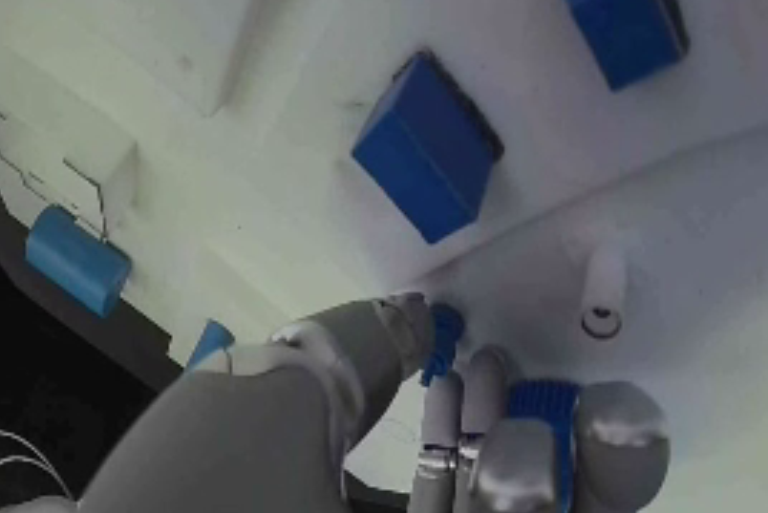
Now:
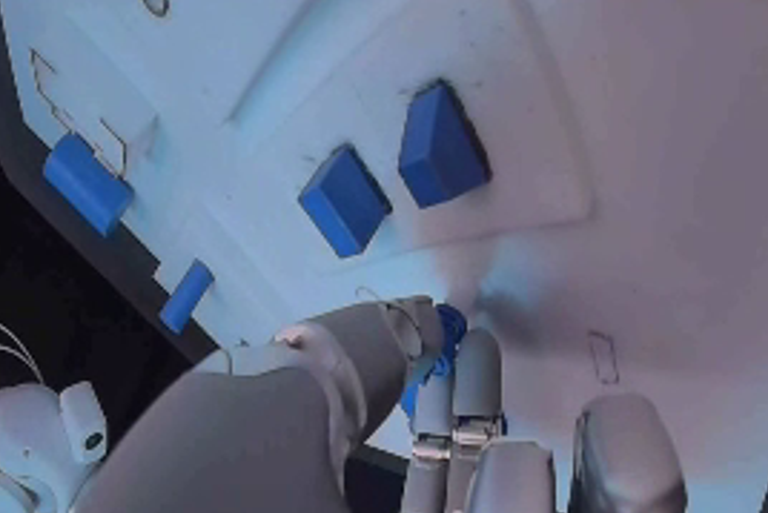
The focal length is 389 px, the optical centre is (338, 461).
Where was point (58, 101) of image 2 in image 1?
[23, 164]
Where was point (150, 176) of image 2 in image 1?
[143, 234]
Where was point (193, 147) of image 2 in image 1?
[184, 169]
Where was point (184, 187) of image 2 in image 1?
[184, 232]
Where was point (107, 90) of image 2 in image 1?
[68, 123]
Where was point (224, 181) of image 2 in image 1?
[231, 204]
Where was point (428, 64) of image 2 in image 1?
out of view
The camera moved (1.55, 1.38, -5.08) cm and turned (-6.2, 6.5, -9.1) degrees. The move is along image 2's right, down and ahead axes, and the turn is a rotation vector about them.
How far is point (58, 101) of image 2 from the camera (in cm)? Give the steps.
Same point in image 1: (23, 164)
Lens distortion: too large to triangulate
Depth ≈ 14.2 cm
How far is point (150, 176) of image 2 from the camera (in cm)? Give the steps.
Same point in image 1: (143, 234)
Lens distortion: too large to triangulate
Depth ≈ 19.7 cm
